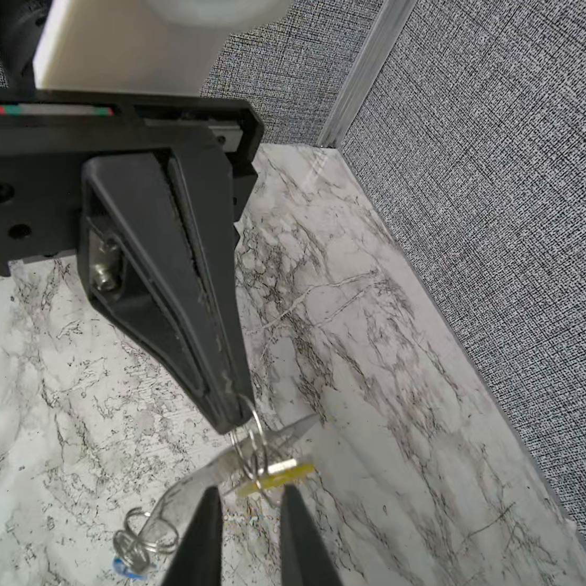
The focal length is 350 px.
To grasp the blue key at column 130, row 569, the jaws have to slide left.
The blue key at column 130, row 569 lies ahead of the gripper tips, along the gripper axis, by 4.8 in.
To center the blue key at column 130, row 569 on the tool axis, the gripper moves 4.2 in to the left and 10.0 in down.
